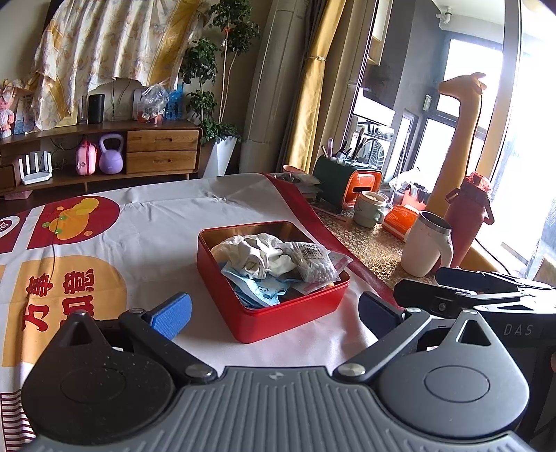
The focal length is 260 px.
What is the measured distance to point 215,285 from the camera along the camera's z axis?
353 mm

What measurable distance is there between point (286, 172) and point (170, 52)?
1.495 m

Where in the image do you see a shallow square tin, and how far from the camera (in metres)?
(275, 310), 0.300 metres

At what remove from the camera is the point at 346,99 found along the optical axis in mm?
1691

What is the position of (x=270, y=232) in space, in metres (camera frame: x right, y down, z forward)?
(-0.009, 0.002, 0.488)

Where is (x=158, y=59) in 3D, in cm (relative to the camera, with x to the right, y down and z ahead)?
(-83.1, -121.5, 141.2)

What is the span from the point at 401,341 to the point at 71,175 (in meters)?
1.950

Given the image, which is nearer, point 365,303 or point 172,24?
point 365,303

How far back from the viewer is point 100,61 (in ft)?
3.792

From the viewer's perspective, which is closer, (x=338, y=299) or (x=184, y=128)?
(x=338, y=299)

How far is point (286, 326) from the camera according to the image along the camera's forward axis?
33.8 centimetres

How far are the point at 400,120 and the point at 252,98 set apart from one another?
63.58 inches

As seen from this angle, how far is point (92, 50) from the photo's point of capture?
1066 millimetres

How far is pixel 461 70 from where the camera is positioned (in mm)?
2004

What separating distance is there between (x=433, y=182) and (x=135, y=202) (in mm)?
3137

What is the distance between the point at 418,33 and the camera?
1802mm

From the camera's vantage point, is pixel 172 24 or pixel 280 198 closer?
pixel 280 198

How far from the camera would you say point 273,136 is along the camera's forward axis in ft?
6.199
